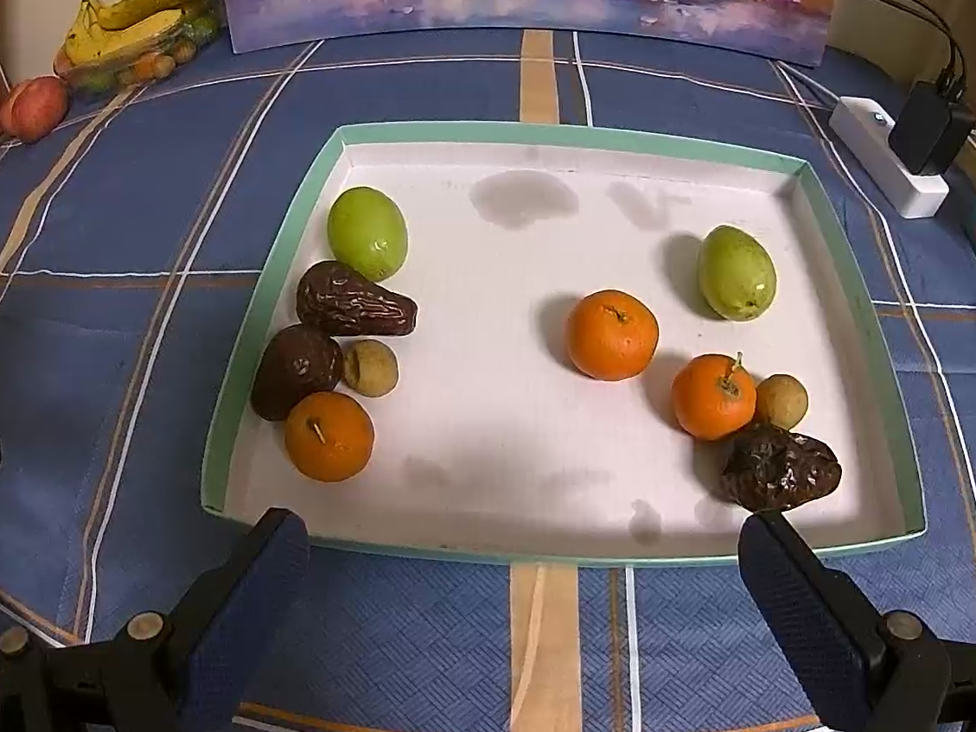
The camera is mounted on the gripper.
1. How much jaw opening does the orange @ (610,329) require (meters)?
0.038 meters
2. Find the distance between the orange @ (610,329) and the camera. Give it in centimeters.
21.0 centimeters
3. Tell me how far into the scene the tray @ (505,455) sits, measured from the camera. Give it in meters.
0.216 meters
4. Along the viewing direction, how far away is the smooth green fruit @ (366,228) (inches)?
9.2 inches
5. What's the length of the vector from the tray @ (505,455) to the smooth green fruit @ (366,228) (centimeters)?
12.1 centimeters
